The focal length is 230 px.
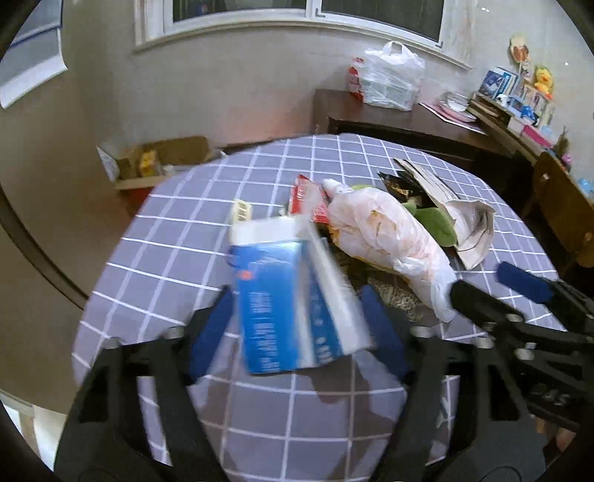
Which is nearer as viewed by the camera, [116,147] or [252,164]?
[252,164]

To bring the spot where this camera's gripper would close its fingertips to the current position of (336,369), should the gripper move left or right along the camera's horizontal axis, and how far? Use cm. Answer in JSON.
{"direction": "right", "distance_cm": 2.5}

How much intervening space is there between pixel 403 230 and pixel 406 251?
1.5cm

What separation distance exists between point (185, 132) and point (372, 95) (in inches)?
34.71

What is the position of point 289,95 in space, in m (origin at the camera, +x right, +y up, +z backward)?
(-0.045, 0.597, -0.901)

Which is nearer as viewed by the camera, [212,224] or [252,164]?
[212,224]

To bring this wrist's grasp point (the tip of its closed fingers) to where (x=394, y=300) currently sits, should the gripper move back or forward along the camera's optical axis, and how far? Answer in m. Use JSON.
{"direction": "forward", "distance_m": 0.031}

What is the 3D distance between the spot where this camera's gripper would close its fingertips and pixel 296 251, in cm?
3.2

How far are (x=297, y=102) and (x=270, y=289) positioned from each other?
3.267 feet

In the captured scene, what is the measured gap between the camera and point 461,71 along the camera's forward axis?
29.69 inches

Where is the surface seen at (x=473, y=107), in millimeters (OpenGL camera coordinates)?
(889, 622, -793)

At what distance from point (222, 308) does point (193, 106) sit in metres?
1.106

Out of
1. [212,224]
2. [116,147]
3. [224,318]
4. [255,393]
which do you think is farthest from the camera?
[116,147]

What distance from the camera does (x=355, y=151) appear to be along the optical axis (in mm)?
329

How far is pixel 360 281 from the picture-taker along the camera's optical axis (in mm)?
176

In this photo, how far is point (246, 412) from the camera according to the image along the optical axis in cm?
10.7

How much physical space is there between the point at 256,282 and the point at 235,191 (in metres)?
0.133

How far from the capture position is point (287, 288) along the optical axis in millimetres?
143

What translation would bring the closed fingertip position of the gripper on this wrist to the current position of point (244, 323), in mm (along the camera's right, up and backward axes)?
(-35, -26, -6)

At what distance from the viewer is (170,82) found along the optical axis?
0.771 meters

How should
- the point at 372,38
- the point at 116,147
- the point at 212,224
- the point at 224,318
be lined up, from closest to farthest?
the point at 224,318, the point at 212,224, the point at 372,38, the point at 116,147

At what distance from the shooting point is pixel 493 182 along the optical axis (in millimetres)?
740

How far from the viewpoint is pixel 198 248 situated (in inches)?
7.50

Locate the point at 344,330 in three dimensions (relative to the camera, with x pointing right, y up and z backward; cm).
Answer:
(2.1, -4.6, -9.7)

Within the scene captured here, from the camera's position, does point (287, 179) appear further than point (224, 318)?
Yes

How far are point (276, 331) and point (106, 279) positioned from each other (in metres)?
0.169

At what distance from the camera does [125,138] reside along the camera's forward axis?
933 mm
